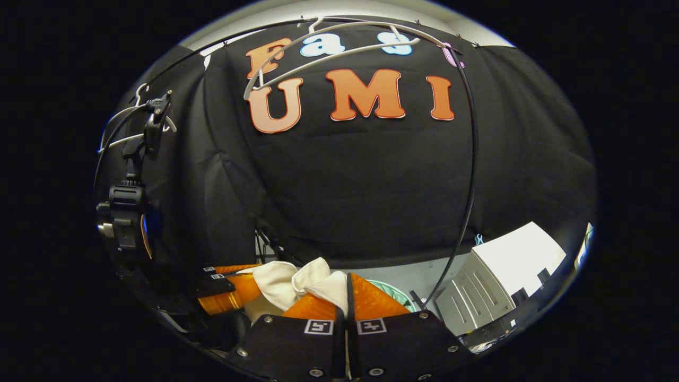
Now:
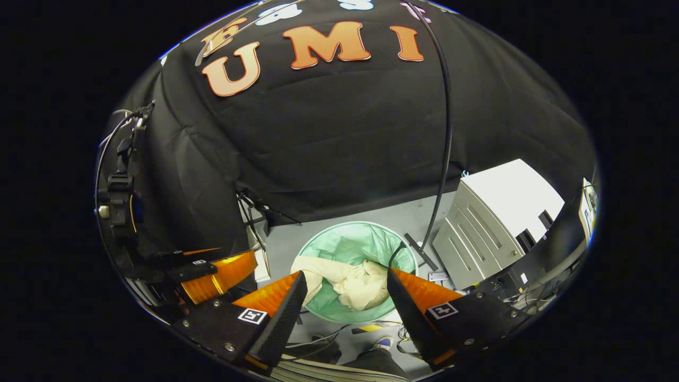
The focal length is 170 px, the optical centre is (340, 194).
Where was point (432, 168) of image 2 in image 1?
[448, 232]
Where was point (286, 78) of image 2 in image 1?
[324, 129]
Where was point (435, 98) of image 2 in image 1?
[459, 162]
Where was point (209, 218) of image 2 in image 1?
[223, 244]
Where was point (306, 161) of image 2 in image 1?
[330, 213]
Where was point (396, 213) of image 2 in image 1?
[407, 272]
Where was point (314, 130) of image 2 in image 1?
[343, 185]
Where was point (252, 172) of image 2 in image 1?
[275, 213]
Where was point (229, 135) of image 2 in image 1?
[261, 173]
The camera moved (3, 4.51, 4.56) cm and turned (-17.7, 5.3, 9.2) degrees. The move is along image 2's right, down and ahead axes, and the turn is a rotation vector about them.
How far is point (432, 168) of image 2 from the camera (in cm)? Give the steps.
Match in image 1: (448, 232)
Lens distortion: too large to triangulate
Estimated depth ≈ 90.6 cm
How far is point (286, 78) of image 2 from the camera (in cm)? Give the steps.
Match in image 1: (324, 129)
Lens distortion: too large to triangulate
Estimated depth ≈ 56.4 cm
